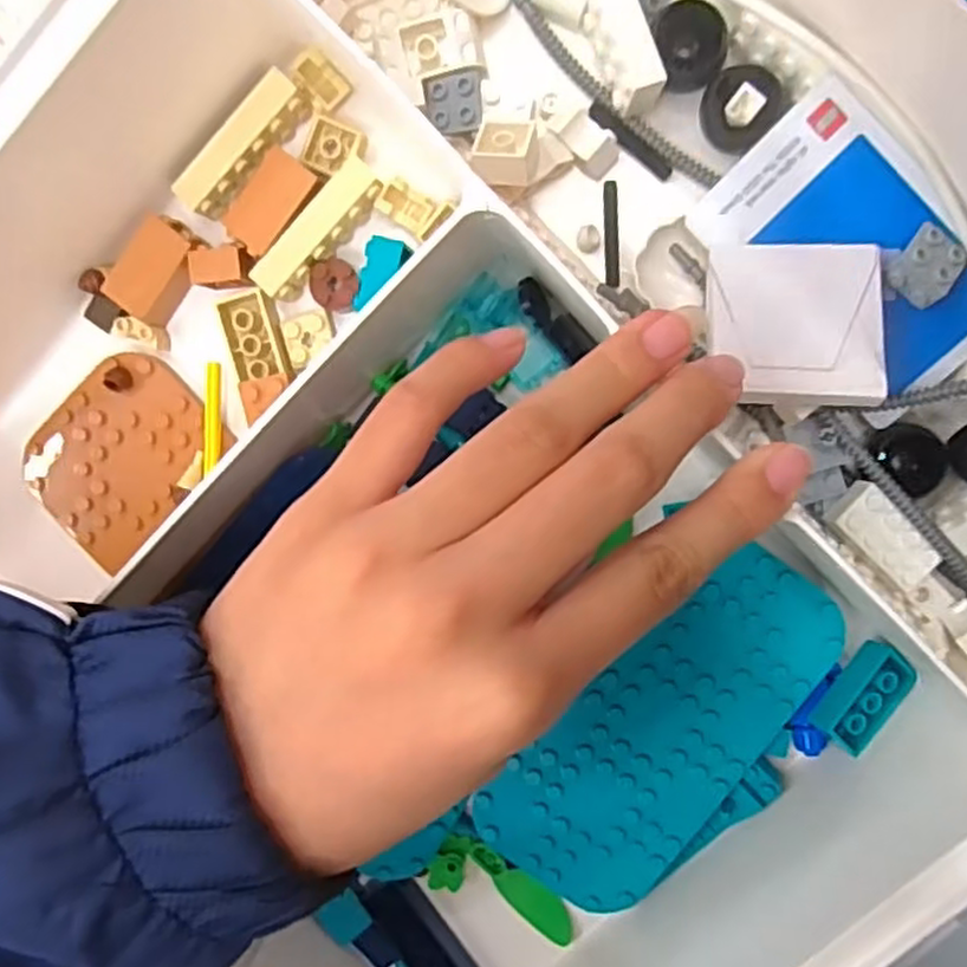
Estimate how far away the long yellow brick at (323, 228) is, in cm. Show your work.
Endpoints: (372, 168), (266, 294)
True size ~ 5.0 cm
Size in the image = sqrt((372 - 266)**2 + (294 - 168)**2) = 165 px
Focal length ~ 830 px
Depth = focal length * true size / size in the image = 830 * 5.0 / 165 = 25.2 cm
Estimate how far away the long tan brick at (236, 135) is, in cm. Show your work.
Endpoints: (296, 82), (188, 209)
True size ~ 5.0 cm
Size in the image = sqrt((296 - 188)**2 + (209 - 82)**2) = 167 px
Depth = focal length * true size / size in the image = 830 * 5.0 / 167 = 24.9 cm
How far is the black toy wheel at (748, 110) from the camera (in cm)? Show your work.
Endpoints: (771, 71), (707, 141)
True size ~ 2.7 cm
Size in the image = sqrt((771 - 707)**2 + (141 - 71)**2) = 95 px
Depth = focal length * true size / size in the image = 830 * 2.7 / 95 = 23.6 cm
